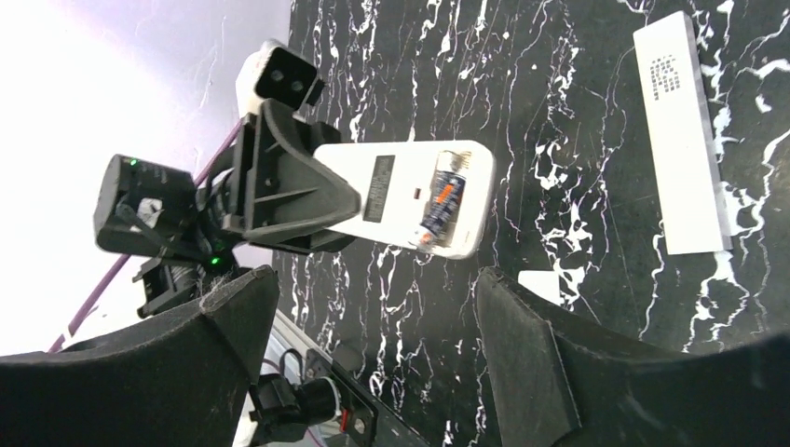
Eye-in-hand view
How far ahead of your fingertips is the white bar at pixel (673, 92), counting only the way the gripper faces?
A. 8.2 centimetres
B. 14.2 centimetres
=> B
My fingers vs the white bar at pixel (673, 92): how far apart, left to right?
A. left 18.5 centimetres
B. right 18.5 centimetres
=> B
